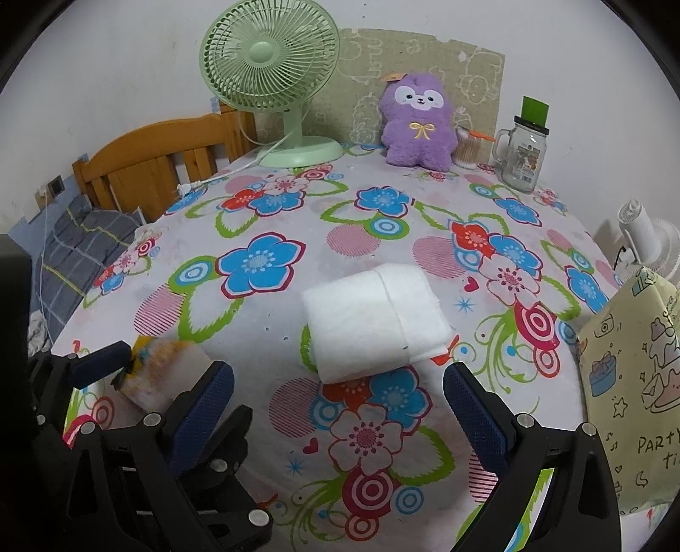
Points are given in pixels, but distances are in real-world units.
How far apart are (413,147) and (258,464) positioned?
466mm

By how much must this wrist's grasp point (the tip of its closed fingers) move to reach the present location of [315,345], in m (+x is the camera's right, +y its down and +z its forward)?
(-0.015, -0.004, 0.027)

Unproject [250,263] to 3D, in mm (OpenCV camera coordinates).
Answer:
(-81, -25, 234)

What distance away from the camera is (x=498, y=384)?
0.145 metres

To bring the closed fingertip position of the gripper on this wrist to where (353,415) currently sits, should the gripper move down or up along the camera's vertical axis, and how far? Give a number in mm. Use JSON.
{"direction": "down", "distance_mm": 36}

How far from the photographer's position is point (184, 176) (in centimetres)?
64.1

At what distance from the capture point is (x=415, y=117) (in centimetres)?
36.4

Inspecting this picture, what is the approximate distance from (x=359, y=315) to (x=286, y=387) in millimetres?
64

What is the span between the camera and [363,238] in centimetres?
25.9

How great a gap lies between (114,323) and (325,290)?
0.685 feet

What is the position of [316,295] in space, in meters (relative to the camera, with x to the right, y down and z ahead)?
(-0.014, 0.003, 0.176)

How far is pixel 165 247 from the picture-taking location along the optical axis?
262mm

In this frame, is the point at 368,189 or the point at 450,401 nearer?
the point at 450,401

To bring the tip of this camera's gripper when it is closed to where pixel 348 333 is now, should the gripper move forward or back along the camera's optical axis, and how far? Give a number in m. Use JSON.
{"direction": "forward", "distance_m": 0.027}

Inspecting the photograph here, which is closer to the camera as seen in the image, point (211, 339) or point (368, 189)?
point (211, 339)

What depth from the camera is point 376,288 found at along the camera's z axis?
17.2cm

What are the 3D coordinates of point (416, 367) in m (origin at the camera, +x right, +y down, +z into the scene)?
(0.051, 0.050, 0.159)

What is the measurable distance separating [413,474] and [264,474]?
0.081m

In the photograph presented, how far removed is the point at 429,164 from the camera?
15.77 inches

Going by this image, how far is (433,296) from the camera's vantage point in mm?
171

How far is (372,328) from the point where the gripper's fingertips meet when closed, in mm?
37

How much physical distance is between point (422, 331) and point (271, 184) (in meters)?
0.320

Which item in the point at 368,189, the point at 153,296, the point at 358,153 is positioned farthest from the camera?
the point at 358,153

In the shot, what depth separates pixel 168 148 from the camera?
549 millimetres

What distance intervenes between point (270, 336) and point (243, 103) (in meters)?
0.368

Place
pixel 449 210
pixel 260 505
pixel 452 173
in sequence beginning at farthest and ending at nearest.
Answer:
1. pixel 452 173
2. pixel 449 210
3. pixel 260 505
